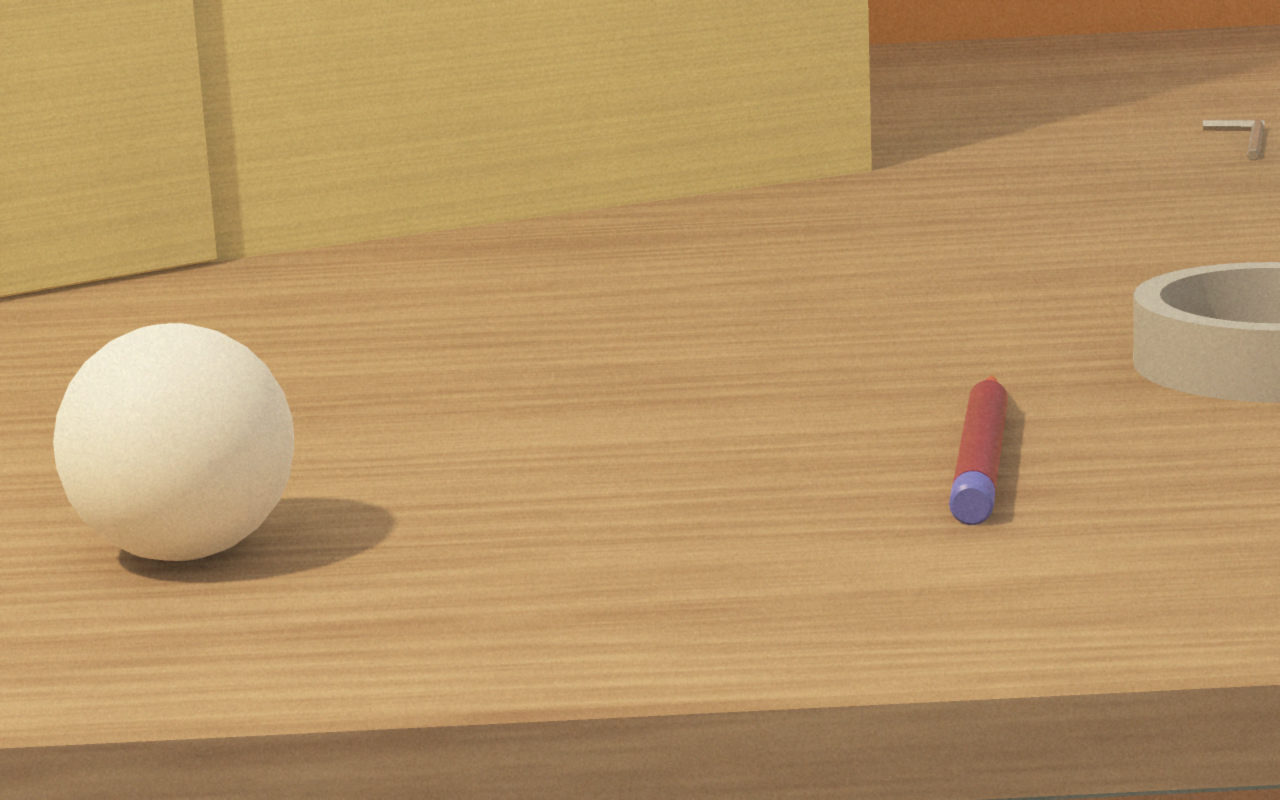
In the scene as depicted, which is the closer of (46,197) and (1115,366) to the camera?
(1115,366)

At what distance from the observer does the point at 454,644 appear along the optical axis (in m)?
0.664

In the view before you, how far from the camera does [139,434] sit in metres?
0.698

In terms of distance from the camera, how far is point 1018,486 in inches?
30.10

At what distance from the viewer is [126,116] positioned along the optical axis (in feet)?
3.471

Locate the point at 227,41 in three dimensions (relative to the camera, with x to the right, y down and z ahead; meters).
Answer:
(-0.172, -0.149, 1.080)

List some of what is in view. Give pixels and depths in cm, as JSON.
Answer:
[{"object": "marker", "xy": [979, 453], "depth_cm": 75.6}]

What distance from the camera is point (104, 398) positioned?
70.4cm

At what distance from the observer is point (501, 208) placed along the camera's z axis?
1.149m

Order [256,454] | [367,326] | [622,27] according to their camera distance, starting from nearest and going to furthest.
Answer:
[256,454], [367,326], [622,27]

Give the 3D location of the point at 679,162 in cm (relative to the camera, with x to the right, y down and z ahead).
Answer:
(1.8, -10.8, 117.9)

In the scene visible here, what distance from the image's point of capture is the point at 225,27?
3.538ft

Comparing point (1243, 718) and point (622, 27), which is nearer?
point (1243, 718)

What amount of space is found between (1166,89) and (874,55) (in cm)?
21.6

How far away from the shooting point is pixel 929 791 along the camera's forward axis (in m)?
0.625

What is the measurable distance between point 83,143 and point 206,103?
0.191 feet

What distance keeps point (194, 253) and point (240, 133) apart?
0.054m

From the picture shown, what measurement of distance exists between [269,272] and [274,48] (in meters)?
0.095
